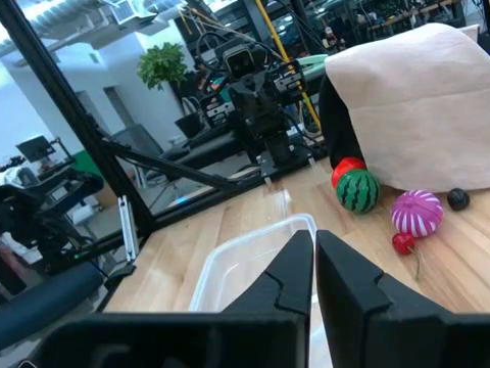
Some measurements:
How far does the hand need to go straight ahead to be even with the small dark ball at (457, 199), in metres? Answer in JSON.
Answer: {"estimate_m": 0.264}
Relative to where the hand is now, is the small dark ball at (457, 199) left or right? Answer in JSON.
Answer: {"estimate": "right"}
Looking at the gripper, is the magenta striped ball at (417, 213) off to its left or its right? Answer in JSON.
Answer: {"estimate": "right"}
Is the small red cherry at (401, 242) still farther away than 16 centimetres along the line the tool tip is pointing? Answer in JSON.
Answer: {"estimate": true}
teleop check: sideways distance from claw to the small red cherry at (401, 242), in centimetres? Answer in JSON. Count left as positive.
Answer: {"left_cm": -11.3}
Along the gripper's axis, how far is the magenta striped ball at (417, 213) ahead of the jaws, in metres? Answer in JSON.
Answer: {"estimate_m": 0.235}
